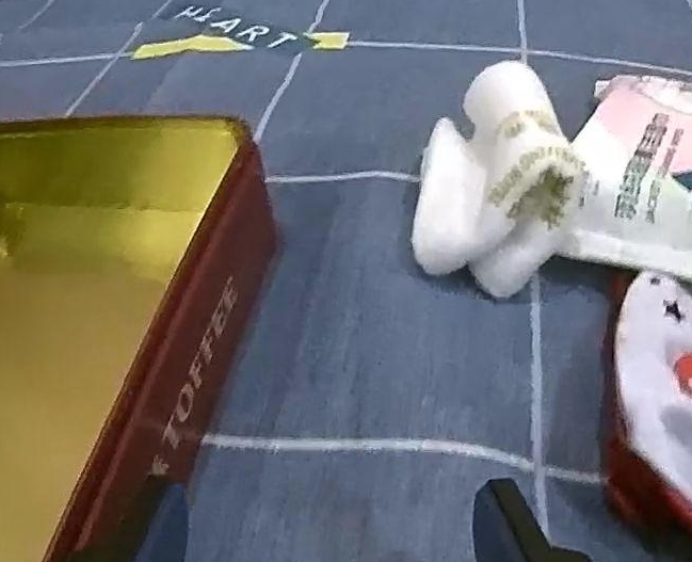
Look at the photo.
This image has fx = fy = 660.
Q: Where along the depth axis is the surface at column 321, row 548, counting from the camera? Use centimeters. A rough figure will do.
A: about 16 cm
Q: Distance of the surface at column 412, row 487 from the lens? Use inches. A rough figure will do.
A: about 7 in
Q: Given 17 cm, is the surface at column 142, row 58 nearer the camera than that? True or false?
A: false
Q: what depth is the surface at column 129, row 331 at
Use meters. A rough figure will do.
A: about 0.22 m
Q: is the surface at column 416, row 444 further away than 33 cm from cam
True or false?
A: false
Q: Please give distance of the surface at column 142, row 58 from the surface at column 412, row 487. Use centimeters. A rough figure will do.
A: about 31 cm
